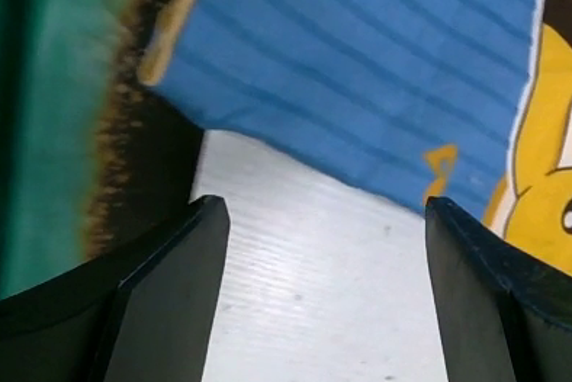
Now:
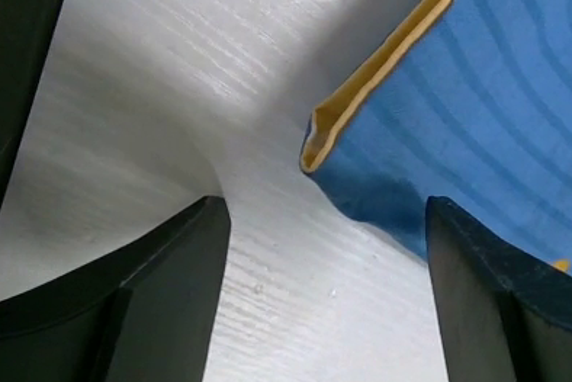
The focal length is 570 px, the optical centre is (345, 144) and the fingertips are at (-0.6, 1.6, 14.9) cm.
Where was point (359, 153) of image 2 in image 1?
[199, 58]
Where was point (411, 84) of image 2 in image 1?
out of view
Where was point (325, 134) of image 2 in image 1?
[161, 43]
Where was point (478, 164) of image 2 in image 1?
[336, 57]
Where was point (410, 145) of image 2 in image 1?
[254, 45]
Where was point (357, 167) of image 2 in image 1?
[202, 74]
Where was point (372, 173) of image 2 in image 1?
[219, 78]
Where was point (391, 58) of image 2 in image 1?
out of view
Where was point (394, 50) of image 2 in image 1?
out of view
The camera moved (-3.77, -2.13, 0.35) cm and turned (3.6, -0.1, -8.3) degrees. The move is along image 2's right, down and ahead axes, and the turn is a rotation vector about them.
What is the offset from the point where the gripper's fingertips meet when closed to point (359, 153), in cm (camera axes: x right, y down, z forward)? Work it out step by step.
Match in image 1: (199, 58)
Lens distortion: small
Corrected for the turn = (199, 58) rotated by (-3.6, 0.1, 8.3) degrees = (213, 74)
Parallax in x = 213 - 359 = -146 px
Pixels from centre = 213 - 345 = -132 px
Depth = (focal length × move right - pixels from centre × move ahead) / parallax = (570 × (-3.77) - (-132) × 0.35) / (-146) = (-2148.9 - (-46.2)) / (-146) = -2102.7 / (-146) = 14.4 cm
Right of the camera = (x - centre x) × depth / focal length = (359 - 345) × 14.4 / 570 = 0.4 cm
Down from the camera = (y - centre y) × depth / focal length = (153 - 144) × 14.4 / 570 = 0.2 cm
From the fingertips = (right, down, depth) - fingertips = (0.4, 0.2, 14.4) - (-0.6, 1.6, 14.9) = (1.0, -1.4, -0.5) cm
Would closing now pinch that exact spot? maybe
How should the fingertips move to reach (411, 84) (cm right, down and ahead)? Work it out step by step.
Match in image 1: out of view, so can't triangulate
Depth ≈ 14.1 cm
Right of the camera = (x - centre x) × depth / focal length = (411 - 345) × 14.1 / 570 = 1.6 cm
Down from the camera = (y - centre y) × depth / focal length = (84 - 144) × 14.1 / 570 = -1.5 cm
From the fingertips = (right, down, depth) - fingertips = (1.6, -1.5, 14.1) - (-0.6, 1.6, 14.9) = (2.2, -3.1, -0.8) cm
Would closing now pinch that exact spot? no
